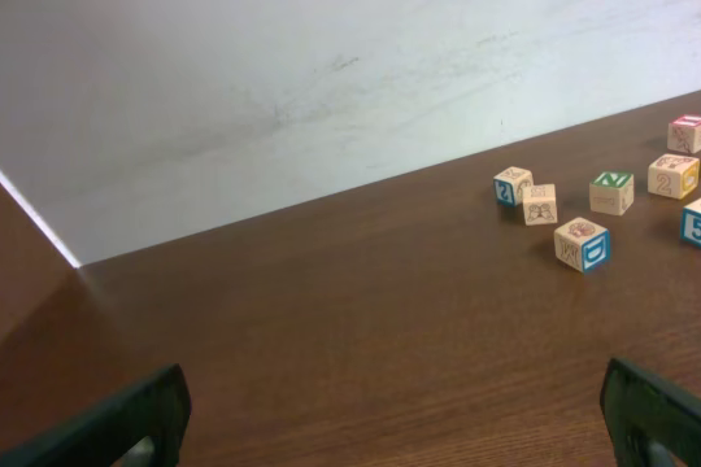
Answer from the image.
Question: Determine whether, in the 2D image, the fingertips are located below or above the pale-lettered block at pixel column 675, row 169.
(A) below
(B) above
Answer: (A)

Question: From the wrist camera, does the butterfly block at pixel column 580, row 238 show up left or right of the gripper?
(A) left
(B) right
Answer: (B)

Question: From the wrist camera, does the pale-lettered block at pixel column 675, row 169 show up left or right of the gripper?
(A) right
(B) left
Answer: (A)

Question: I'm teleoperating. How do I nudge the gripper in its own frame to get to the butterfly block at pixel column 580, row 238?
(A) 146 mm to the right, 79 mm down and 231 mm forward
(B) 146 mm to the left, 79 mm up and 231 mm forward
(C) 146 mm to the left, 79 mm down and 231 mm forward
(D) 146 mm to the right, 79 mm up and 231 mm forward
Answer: (A)

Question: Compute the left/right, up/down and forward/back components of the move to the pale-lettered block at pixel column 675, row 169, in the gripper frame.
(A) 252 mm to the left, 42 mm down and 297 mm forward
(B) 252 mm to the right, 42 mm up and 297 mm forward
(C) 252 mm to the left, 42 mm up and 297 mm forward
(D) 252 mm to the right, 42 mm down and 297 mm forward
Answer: (D)

